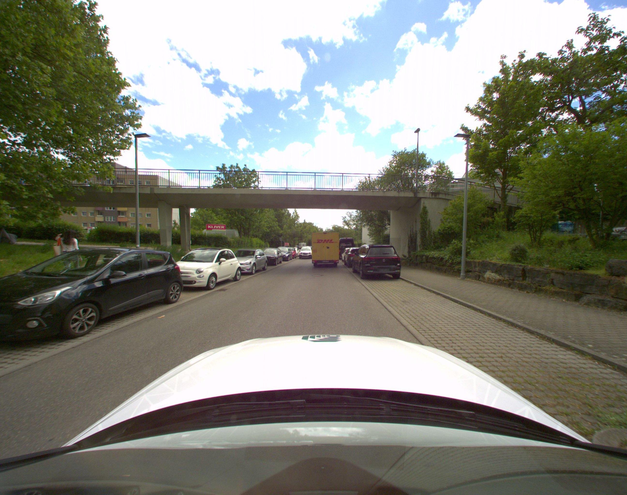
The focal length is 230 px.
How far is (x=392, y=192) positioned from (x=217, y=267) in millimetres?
13038

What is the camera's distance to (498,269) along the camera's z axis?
8.65 m

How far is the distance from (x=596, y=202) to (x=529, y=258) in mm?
2587

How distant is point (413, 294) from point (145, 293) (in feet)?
23.6

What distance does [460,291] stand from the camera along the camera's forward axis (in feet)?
24.4

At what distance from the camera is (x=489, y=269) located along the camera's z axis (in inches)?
360

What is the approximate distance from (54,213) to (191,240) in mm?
12035

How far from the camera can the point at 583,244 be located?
7.84 metres

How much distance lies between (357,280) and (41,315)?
30.8 ft

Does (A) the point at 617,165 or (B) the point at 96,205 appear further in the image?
(B) the point at 96,205

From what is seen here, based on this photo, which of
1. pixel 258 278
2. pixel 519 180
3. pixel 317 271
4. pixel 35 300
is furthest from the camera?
pixel 317 271

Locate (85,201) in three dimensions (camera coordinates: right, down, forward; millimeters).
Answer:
(-15997, -3035, 16173)

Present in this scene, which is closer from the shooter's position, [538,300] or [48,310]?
[48,310]

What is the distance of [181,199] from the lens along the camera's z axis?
16507 mm

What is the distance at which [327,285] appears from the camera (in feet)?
30.8

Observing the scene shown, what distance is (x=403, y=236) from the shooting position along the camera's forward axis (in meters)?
20.1

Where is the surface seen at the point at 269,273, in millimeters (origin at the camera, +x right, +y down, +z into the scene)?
(-2923, 1666, 14206)

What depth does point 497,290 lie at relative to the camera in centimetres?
736

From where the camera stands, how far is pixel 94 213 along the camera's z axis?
57112 mm

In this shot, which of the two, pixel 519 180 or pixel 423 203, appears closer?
pixel 519 180

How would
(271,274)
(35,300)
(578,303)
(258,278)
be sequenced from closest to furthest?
(35,300)
(578,303)
(258,278)
(271,274)

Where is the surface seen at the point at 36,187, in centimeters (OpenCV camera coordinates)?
(-1305, -267, 1088)

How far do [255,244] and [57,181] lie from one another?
85.9 ft
